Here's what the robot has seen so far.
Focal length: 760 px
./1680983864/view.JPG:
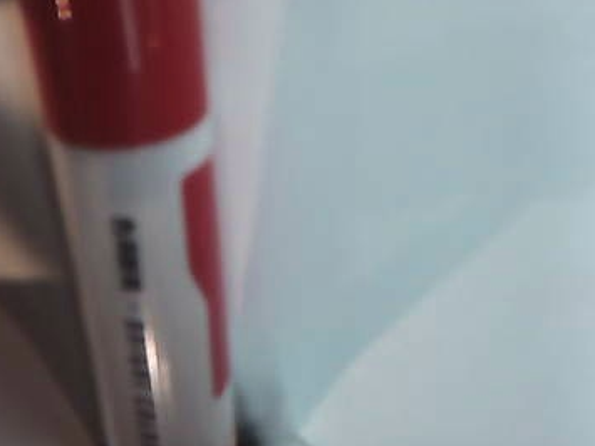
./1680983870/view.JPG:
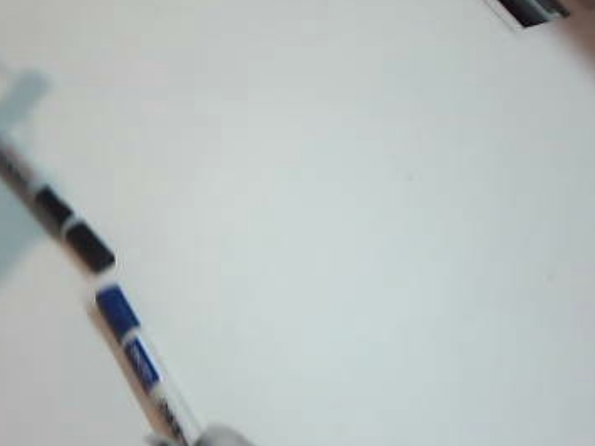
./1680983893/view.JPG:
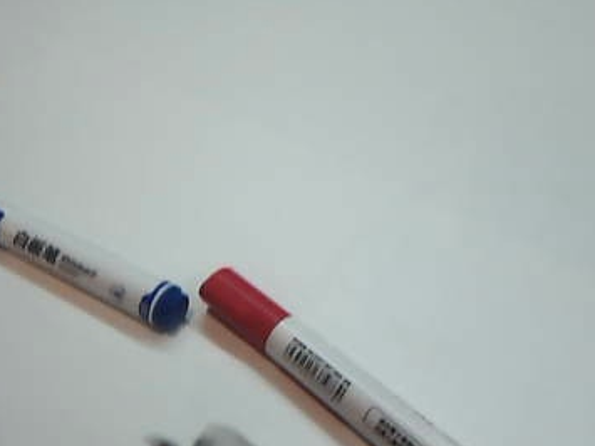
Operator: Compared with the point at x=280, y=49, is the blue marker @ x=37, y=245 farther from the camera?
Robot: No
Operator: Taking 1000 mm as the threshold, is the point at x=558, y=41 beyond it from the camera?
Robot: No
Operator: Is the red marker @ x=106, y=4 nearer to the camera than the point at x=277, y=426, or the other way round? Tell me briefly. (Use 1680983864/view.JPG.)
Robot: The red marker @ x=106, y=4 is closer.
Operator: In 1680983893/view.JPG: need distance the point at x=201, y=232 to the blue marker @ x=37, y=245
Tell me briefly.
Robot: Around 62 mm.
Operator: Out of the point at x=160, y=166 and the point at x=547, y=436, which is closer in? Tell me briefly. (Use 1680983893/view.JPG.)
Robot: The point at x=547, y=436, it seems.
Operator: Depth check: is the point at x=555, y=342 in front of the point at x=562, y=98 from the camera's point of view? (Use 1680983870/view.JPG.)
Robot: Yes
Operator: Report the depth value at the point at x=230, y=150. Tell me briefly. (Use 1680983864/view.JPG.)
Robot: Maybe 85 mm.
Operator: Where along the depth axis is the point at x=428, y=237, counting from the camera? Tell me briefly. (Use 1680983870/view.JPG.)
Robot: About 544 mm from the camera.
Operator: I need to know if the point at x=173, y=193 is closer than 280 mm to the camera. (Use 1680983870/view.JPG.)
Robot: No
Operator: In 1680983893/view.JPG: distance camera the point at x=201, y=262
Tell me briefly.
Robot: The point at x=201, y=262 sits about 287 mm away.
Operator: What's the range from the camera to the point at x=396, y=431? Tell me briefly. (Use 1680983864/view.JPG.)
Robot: Close to 110 mm.
